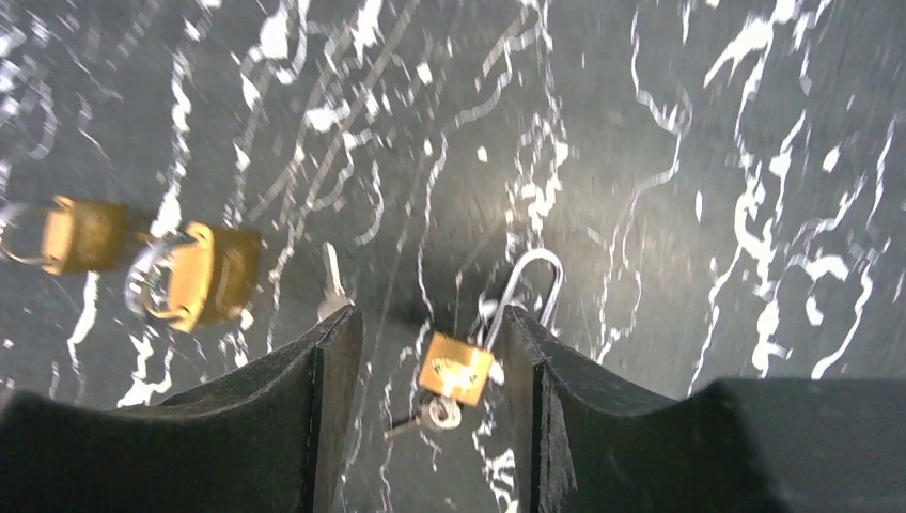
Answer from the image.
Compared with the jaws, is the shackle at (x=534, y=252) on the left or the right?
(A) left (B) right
(B)
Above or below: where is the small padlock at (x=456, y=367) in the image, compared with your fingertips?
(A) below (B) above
(A)
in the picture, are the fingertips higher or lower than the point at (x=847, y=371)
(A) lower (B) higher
(B)
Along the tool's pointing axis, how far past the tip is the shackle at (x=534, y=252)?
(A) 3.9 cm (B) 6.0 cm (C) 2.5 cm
(B)
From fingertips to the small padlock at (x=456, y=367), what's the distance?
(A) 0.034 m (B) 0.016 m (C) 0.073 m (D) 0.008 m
(C)
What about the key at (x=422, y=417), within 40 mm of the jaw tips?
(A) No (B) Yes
(A)
